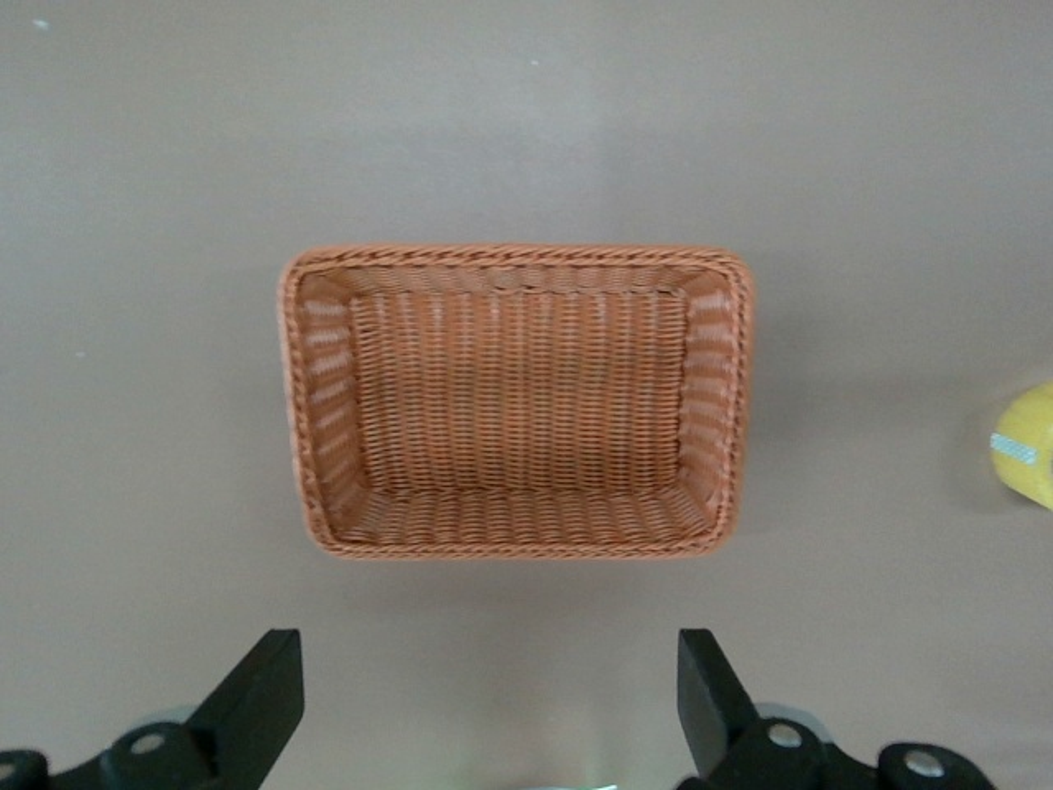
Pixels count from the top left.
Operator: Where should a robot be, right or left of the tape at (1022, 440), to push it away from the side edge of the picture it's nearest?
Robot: Right
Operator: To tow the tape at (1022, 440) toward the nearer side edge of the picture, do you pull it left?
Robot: No
